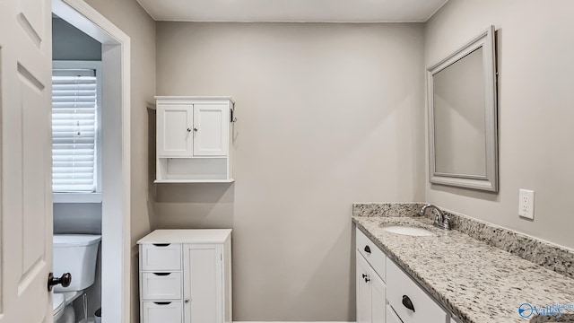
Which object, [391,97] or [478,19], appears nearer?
[478,19]

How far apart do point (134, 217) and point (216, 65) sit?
51.7 inches

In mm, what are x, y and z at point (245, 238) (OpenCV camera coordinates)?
(-342, 628, 2416)

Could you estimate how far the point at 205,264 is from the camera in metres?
2.02

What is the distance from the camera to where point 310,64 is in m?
2.42

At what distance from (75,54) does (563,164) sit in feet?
10.4

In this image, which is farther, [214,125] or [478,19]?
[214,125]

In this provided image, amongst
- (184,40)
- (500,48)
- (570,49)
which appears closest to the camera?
(570,49)

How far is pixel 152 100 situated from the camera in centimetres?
232

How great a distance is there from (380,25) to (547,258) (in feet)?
6.41

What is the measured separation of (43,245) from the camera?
3.44 ft

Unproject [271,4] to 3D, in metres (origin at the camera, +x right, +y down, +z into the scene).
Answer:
(-0.11, -1.14, 2.14)

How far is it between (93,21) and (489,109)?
217 centimetres

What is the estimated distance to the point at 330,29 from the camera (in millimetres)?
2414

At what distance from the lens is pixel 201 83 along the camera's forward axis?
2.41m

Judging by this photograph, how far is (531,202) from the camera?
1341 mm

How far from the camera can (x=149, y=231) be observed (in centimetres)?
228

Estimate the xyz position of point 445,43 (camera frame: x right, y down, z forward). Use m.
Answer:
(1.13, -0.84, 2.10)

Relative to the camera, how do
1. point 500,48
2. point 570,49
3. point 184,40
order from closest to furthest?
point 570,49
point 500,48
point 184,40

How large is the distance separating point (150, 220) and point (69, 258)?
60 cm

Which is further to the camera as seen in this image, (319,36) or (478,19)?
(319,36)

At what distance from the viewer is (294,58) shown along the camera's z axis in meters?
2.41

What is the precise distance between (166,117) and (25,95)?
4.10ft
